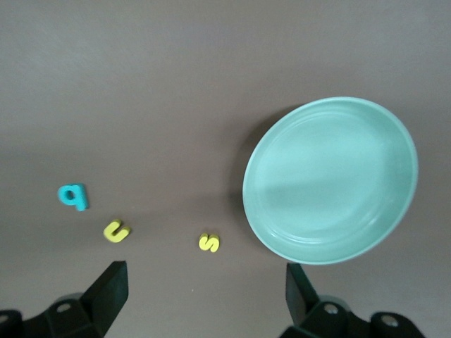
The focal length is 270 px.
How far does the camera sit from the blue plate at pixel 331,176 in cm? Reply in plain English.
From the viewpoint of this photo, the blue plate at pixel 331,176 is 32.2 cm away.

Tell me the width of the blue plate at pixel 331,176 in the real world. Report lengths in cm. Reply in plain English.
In reality, the blue plate at pixel 331,176 is 19.7 cm wide.

